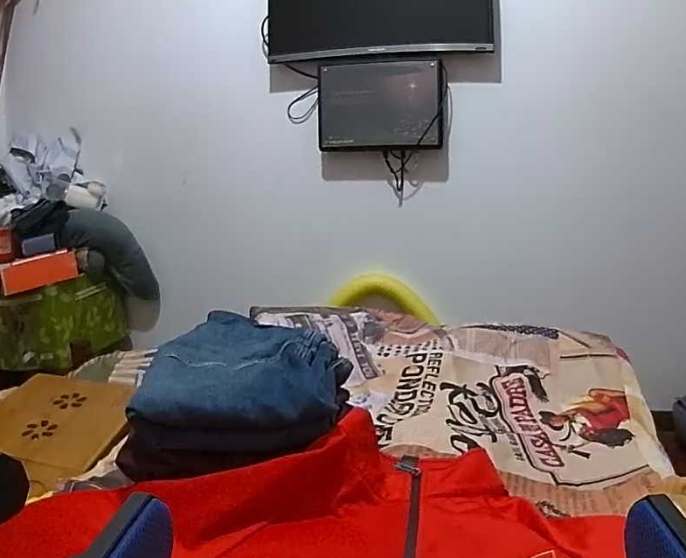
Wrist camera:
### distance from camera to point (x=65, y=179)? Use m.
roughly 1.86 metres

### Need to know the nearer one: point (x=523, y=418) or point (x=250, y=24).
point (x=523, y=418)

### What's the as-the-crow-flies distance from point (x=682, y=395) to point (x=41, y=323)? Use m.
roughly 2.24 metres

